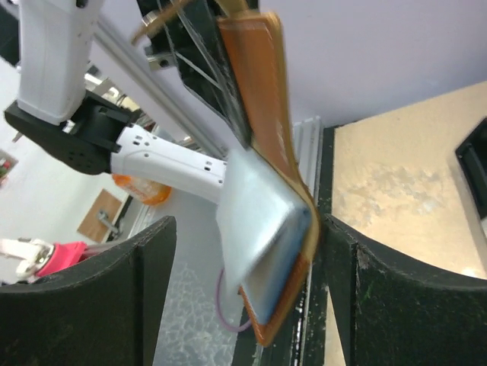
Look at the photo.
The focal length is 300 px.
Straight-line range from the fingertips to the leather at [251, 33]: 0.08 m.
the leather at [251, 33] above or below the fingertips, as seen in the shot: Above.
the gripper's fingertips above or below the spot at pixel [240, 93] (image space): Below.
